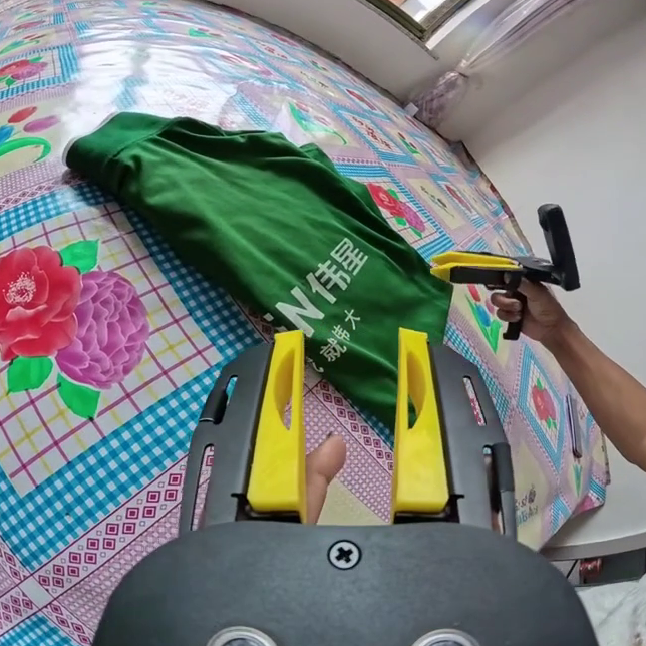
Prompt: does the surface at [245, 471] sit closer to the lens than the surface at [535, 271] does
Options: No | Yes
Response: Yes

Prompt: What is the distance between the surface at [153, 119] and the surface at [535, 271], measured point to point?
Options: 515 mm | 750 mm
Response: 515 mm

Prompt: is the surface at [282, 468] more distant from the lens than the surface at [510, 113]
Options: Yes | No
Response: No

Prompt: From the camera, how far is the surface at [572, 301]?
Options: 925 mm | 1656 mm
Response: 925 mm

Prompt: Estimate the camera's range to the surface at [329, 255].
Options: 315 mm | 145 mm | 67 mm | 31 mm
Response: 315 mm

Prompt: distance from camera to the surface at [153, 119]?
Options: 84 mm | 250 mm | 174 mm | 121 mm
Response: 250 mm

